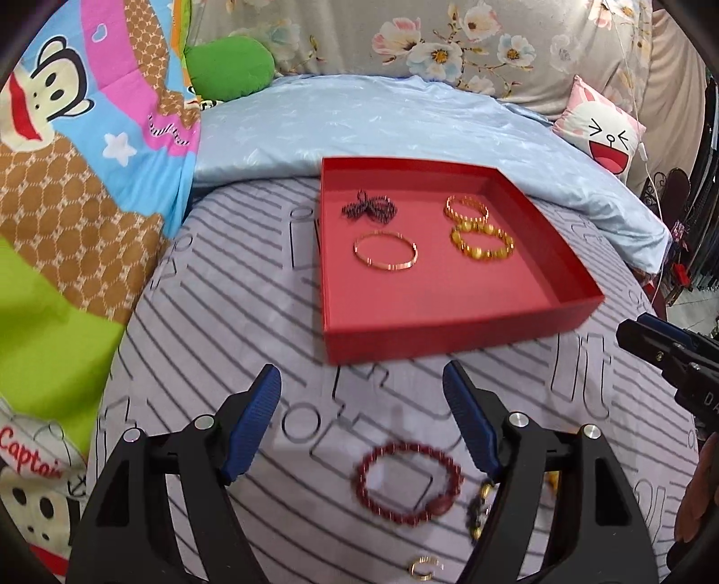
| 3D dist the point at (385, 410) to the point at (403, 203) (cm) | 24.4 |
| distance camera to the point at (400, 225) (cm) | 29.3 |
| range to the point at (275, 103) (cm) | 55.3 |
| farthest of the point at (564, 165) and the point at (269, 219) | point at (564, 165) |
